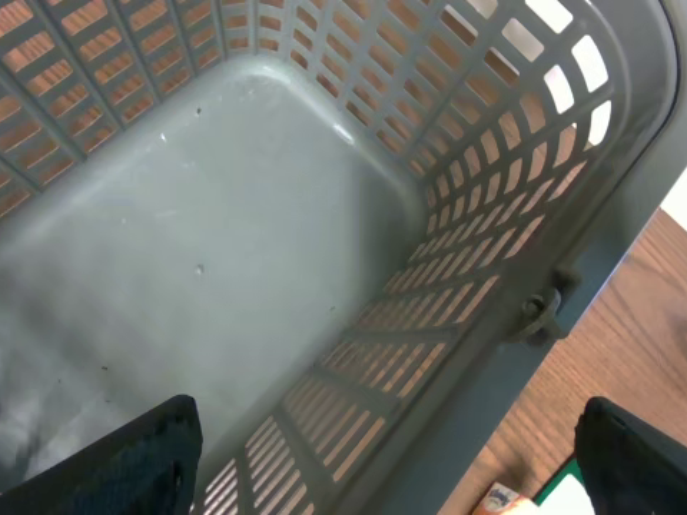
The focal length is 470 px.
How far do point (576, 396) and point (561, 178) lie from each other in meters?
0.29

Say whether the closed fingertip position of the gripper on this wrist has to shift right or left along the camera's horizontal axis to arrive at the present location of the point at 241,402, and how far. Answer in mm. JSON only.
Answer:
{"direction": "left", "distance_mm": 83}

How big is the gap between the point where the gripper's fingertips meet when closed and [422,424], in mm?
36

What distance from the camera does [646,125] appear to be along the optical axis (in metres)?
0.16

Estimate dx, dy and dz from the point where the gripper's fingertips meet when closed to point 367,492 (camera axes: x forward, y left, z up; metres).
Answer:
(0.028, 0.002, -0.028)

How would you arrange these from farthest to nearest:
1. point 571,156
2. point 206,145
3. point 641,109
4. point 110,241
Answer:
point 206,145
point 110,241
point 571,156
point 641,109

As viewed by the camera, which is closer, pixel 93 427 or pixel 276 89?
pixel 93 427

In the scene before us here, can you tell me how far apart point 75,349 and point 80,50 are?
19.7 cm

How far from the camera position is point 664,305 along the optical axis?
0.47m

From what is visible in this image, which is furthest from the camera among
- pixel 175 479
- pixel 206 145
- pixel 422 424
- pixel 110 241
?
pixel 206 145

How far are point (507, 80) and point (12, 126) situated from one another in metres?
0.30

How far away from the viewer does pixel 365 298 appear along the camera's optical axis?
0.39 meters

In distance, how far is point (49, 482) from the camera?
0.210 ft

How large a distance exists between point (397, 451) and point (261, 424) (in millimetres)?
248

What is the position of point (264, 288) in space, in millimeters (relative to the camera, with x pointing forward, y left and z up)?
(376, 62, -24)

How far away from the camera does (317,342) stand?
37.3cm

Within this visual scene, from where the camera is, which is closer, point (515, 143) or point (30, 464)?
point (515, 143)

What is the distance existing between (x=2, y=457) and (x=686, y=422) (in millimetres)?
579

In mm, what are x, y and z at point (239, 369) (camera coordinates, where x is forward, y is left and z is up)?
(358, 77, -85)

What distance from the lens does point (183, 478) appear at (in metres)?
0.09

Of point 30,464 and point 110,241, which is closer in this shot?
point 30,464

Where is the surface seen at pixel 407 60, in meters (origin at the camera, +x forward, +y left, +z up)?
(0.322, -0.045, 0.138)

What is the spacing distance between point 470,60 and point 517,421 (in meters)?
0.31

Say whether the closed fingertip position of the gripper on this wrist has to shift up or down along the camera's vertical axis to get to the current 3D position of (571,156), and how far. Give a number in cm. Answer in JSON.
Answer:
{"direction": "up", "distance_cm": 8.6}

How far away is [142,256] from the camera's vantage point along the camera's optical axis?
363 millimetres

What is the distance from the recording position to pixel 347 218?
0.40 metres

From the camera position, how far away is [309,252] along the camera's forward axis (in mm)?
390
